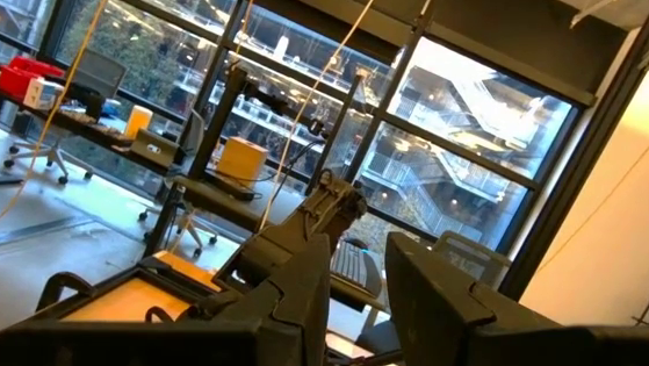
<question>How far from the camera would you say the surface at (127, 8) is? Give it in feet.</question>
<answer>11.4 ft</answer>
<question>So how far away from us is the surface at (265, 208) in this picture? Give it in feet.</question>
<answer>4.2 ft</answer>
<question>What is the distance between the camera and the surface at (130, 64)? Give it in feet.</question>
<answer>11.5 ft</answer>
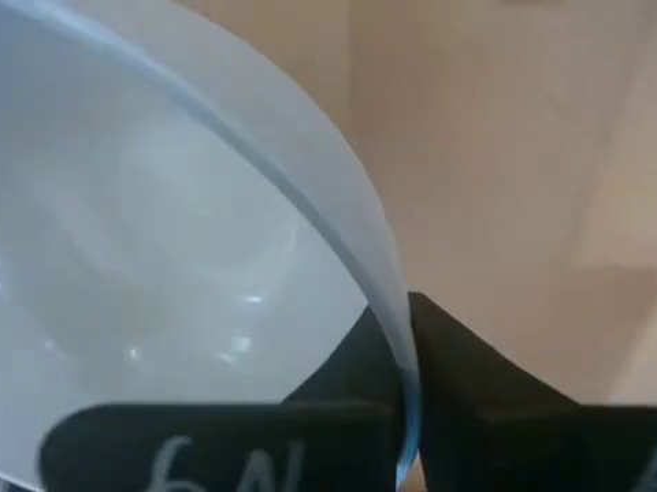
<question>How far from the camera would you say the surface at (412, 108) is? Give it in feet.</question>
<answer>0.5 ft</answer>
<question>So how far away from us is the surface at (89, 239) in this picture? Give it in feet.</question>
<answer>0.5 ft</answer>
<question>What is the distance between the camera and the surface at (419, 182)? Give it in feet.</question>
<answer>0.5 ft</answer>
